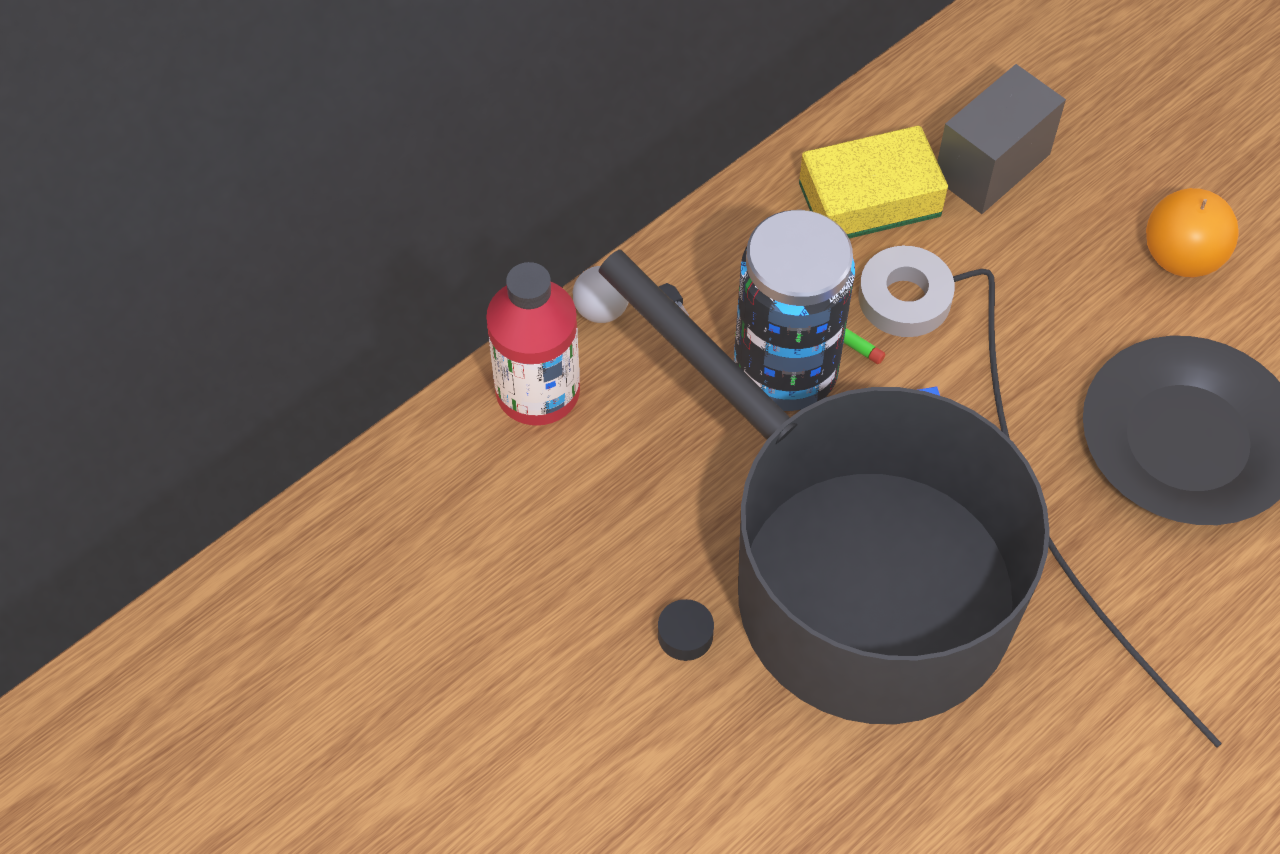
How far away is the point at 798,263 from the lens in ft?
4.401

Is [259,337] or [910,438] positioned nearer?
[910,438]

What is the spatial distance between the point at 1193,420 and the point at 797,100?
90.3 centimetres

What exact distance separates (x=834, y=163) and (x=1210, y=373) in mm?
323

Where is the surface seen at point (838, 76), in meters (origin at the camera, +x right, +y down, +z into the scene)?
(0.228, -0.403, 2.279)

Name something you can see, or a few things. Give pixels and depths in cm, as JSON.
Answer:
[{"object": "plate", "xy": [1187, 429], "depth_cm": 144.9}, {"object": "ball", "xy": [597, 297], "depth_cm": 146.6}]

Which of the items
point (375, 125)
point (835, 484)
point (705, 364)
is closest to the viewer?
point (705, 364)

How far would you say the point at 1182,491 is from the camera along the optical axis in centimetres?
142.2

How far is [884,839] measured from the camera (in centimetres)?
129.8

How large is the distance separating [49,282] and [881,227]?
0.649m

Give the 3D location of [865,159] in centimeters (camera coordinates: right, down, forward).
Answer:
(17.4, -20.6, 152.8)

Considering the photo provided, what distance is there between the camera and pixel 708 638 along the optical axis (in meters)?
1.351

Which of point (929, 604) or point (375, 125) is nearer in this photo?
point (929, 604)

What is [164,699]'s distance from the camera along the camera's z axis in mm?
1347

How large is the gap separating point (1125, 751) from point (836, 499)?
26.4 cm

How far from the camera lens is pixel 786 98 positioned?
7.296ft

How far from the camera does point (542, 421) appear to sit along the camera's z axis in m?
1.451

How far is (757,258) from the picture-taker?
134.3 cm
